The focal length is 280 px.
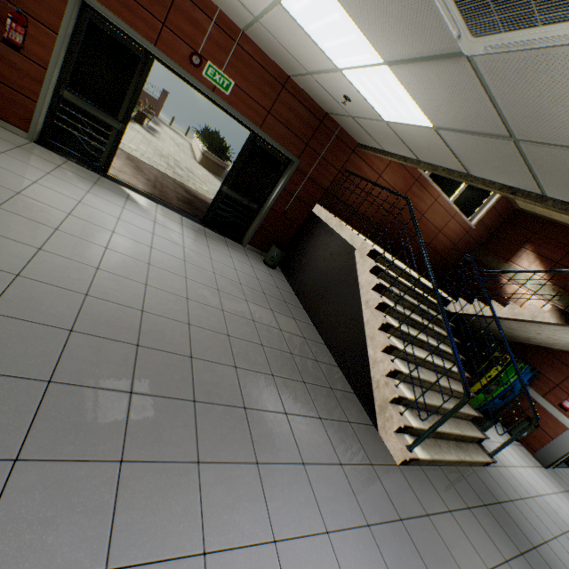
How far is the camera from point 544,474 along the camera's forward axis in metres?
6.16

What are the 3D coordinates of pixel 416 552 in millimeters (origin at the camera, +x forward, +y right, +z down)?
(2467, 1145, 2324)

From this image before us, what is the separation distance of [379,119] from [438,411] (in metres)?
4.50

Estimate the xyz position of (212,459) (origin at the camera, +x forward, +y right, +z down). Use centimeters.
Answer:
(207, -53, 127)

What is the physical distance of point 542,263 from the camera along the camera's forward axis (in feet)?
25.9

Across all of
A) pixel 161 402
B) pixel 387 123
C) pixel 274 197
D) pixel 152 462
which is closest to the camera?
pixel 152 462

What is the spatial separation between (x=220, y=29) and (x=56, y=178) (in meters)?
3.45

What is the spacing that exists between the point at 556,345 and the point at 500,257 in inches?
122

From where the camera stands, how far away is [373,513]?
2.54 metres

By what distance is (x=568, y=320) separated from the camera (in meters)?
5.07

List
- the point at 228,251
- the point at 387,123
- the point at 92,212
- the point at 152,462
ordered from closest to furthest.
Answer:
the point at 152,462 < the point at 92,212 < the point at 387,123 < the point at 228,251

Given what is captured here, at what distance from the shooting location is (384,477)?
3.01 m

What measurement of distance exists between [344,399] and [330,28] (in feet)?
14.0

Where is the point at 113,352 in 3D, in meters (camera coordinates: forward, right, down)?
(2.31, -1.39, 0.55)

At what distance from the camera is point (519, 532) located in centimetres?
370

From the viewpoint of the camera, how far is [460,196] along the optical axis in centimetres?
822

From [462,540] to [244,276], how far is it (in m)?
4.47

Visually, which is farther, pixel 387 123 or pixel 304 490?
pixel 387 123

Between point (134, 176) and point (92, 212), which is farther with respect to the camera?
point (134, 176)

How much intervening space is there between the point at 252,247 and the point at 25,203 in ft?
13.8

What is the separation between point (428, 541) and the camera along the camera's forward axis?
104 inches

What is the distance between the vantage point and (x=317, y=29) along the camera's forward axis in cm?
308

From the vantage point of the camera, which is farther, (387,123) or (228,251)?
(228,251)
